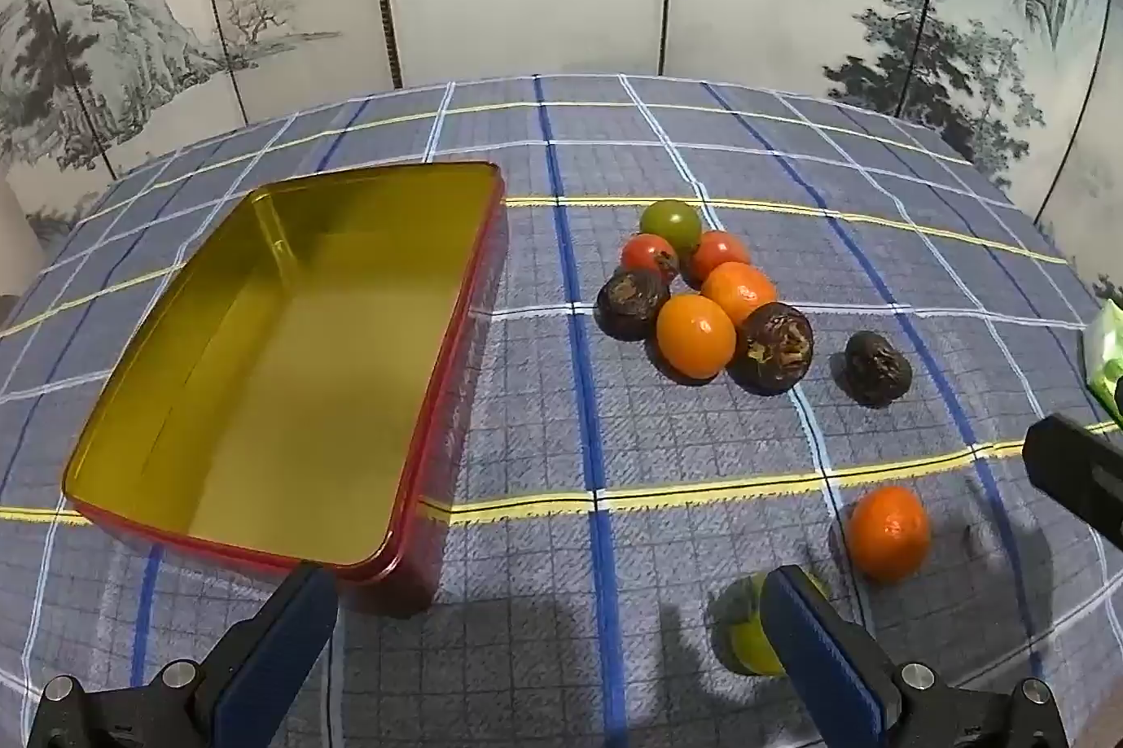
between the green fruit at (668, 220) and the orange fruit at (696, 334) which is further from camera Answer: green fruit
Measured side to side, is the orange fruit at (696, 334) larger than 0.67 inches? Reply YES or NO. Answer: YES
